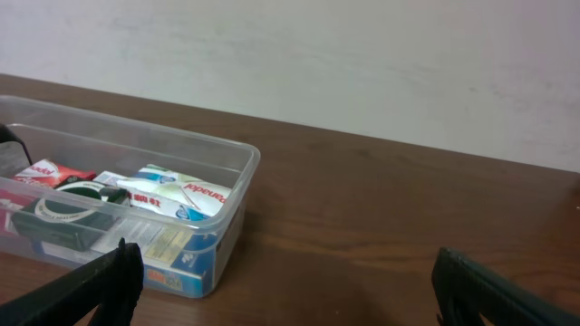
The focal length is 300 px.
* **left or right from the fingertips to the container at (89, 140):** left
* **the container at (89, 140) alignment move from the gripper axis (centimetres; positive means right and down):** [-23.7, 5.0]
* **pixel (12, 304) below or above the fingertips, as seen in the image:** below
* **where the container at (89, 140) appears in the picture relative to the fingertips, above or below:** above
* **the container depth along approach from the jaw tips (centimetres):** 25.2
